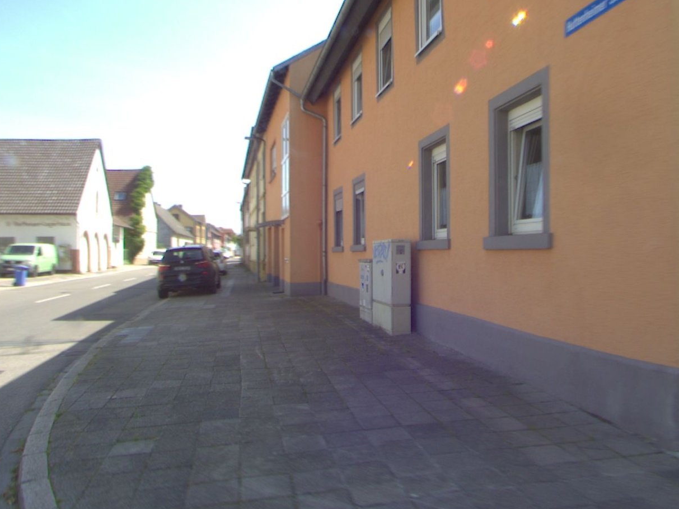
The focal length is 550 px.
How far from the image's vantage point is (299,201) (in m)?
16.3

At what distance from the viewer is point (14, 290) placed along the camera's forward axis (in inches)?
880

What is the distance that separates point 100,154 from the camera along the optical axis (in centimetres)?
4411

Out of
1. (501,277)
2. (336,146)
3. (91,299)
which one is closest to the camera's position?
(501,277)

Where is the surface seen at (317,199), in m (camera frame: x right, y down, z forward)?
(-0.65, -1.56, 16.38)

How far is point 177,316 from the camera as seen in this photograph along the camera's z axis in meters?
12.2

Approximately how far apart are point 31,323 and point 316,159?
333 inches

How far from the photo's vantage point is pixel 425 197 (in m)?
8.50

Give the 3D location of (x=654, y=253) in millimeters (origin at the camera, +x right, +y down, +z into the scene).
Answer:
(2266, -8, 3898)

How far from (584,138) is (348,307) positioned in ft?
27.5

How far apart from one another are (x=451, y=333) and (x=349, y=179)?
6946 millimetres

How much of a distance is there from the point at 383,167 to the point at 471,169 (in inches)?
152

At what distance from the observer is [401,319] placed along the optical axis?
8533 mm

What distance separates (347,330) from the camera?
916cm

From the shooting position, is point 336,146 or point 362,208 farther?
point 336,146

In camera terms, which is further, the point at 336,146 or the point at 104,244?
the point at 104,244

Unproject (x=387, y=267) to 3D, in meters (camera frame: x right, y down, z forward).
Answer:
(0.77, 0.19, 8.72)

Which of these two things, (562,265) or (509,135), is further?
(509,135)

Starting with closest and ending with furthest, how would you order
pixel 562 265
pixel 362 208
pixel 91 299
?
pixel 562 265 < pixel 362 208 < pixel 91 299

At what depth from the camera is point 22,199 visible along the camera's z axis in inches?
1500

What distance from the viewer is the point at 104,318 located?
13.0 metres

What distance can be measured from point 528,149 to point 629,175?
2.13m

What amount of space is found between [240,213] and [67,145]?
19.5m
